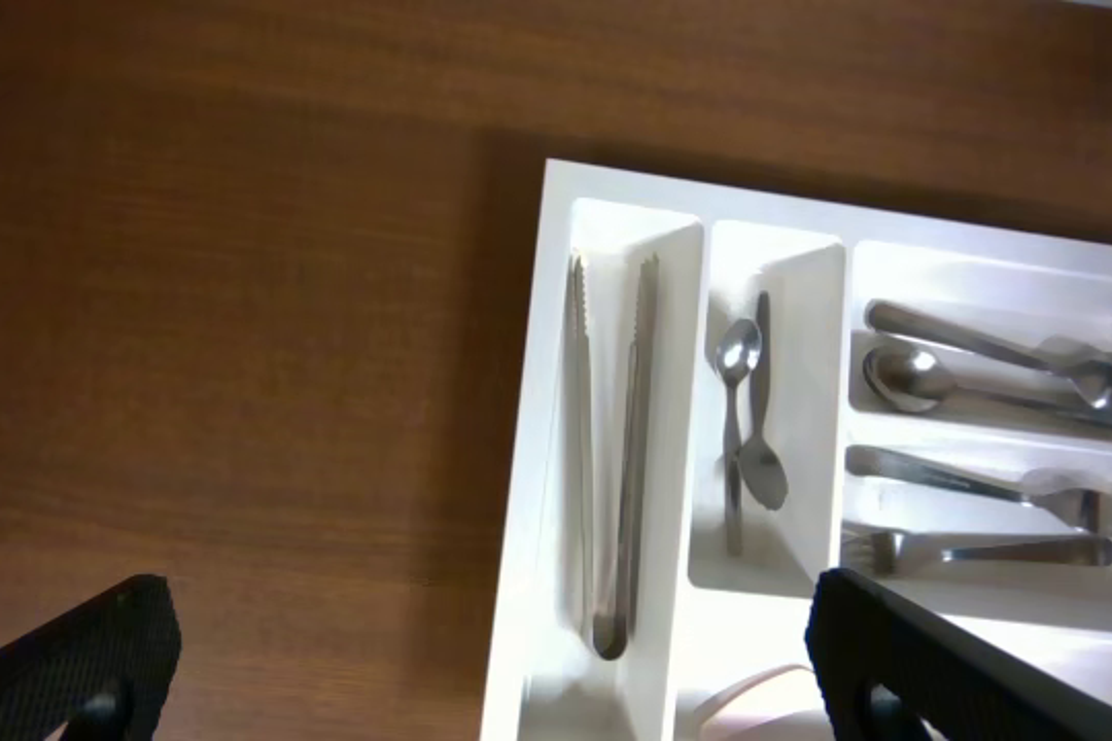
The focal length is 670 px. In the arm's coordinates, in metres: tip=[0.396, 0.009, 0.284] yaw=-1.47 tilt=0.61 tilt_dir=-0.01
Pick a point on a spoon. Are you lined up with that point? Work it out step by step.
Spoon: pixel (740, 342)
Where the gripper would land, going straight down: (455, 505)
Gap right in the picture ≈ 0.169 m
Gap up in the picture ≈ 0.098 m
Picture right, in the arm's axes = (cos(yaw), sin(yaw)) = (cos(-1.47), sin(-1.47)) = (0.101, -0.995)
Picture up, in the arm's axes = (-sin(yaw), cos(yaw)) = (0.995, 0.101)
Move = gap right × picture right + gap up × picture up = 0.169 × (0.101, -0.995) + 0.098 × (0.995, 0.101) = (0.115, -0.158) m
Target = tip + move = (0.396, 0.009) + (0.115, -0.158) = (0.511, -0.149) m
Length of the move = √(0.115² + (-0.158)²) = 0.195 m
Lined up (within 0.02 m)? 0.195 ≥ 0.02, so no
